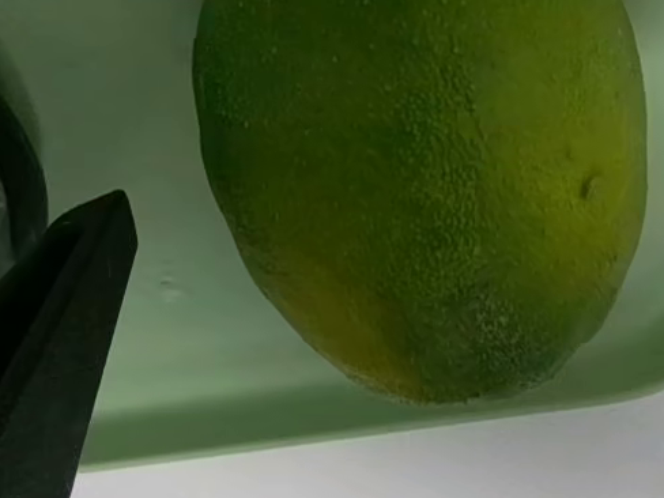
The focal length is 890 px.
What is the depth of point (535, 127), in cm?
10.2
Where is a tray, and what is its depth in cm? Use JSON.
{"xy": [363, 434], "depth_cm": 20.9}
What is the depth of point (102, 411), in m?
0.217
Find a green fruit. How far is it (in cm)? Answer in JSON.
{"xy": [423, 129], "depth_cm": 10.0}
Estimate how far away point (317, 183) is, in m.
0.105
